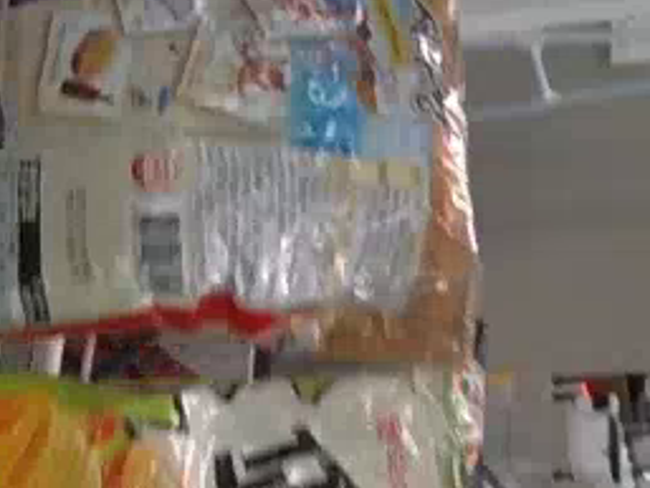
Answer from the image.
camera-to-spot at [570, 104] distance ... 1764 millimetres.
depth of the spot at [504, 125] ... 1812 millimetres.
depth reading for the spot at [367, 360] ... 389 millimetres.
